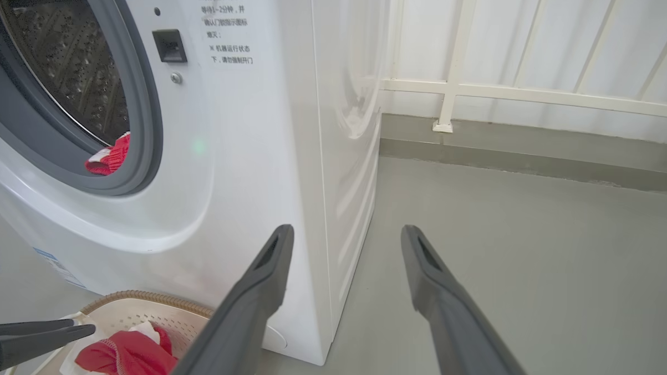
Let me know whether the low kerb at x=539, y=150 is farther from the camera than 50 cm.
yes
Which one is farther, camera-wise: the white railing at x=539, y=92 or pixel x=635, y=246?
the white railing at x=539, y=92
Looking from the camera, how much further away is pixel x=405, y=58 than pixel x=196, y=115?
87.0 cm
